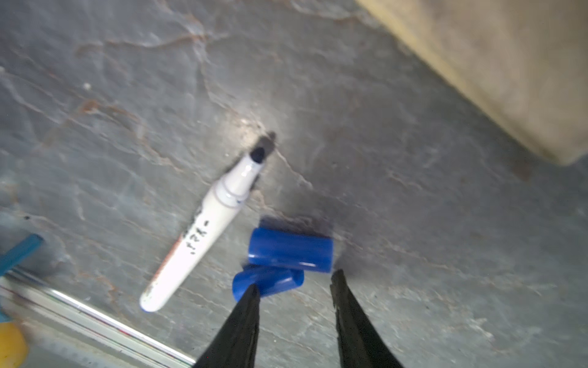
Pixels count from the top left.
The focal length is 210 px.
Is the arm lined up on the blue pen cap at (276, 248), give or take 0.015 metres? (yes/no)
No
